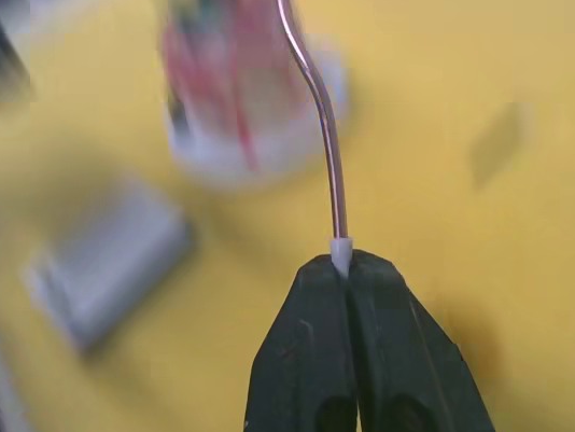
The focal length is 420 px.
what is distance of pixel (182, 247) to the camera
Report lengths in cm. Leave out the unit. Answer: 23.4
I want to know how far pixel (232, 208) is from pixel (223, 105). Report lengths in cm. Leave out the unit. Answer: 5.7
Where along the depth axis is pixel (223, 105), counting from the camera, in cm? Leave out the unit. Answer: 22.0
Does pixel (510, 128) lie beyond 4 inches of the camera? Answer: yes
